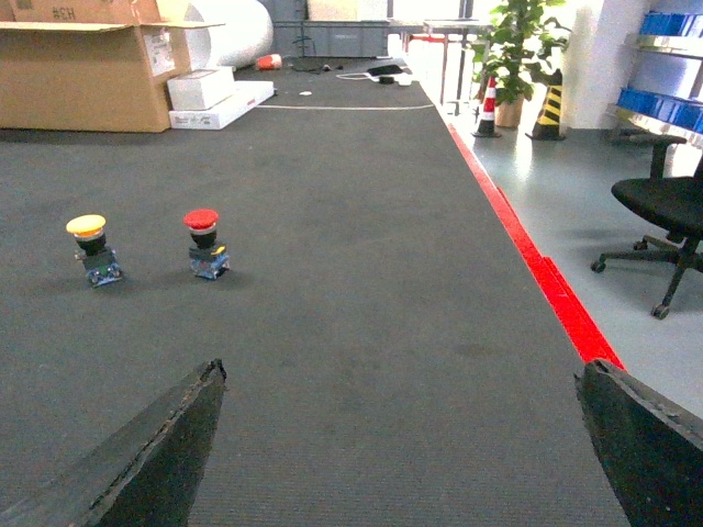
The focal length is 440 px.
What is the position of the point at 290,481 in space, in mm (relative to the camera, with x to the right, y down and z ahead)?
(-49, 149, 314)

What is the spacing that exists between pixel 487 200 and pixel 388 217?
0.20 metres

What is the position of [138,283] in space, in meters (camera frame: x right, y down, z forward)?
(-0.265, 0.013, 0.528)

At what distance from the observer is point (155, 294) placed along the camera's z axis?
50.7cm

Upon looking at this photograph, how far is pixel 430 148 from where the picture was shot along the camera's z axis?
103.8 cm

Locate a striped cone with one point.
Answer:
(548,105)

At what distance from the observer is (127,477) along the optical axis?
66mm

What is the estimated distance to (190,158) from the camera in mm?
969

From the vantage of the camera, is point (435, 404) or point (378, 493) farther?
point (435, 404)

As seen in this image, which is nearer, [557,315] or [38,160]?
[557,315]

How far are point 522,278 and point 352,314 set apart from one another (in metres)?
0.23

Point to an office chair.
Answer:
(664, 214)

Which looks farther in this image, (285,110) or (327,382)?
(285,110)

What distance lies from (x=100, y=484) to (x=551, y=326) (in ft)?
1.55

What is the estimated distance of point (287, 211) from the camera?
73.1 cm

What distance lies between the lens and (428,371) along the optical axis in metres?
0.41

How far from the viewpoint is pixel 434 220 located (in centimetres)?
70.8

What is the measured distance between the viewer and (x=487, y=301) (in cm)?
50.8

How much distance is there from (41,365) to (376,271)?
1.193ft
